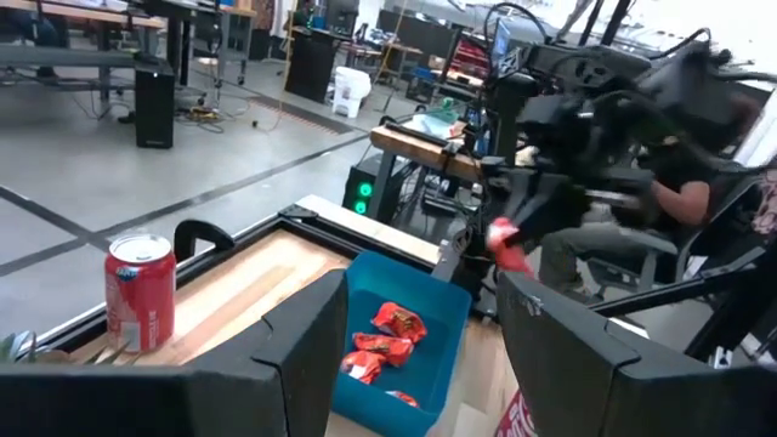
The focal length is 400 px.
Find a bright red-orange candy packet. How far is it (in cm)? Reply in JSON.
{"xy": [395, 347], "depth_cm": 51.5}
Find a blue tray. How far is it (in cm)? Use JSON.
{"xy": [384, 281], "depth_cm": 64.3}
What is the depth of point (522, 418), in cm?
40.9
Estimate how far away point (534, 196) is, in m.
0.37
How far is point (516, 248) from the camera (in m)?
0.36
